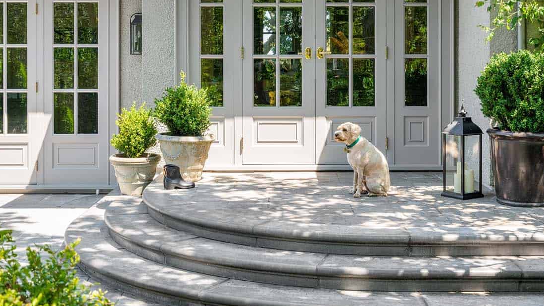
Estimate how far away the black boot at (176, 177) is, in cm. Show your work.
Opposite edges: (163, 184), (195, 184)
True size ≈ 31.8 cm
Apparent size = 195 − 163 = 32 px
Focal length ≈ 670 px
Depth = focal length × true size / apparent size = 670 × 31.8 / 32 = 665.8 cm
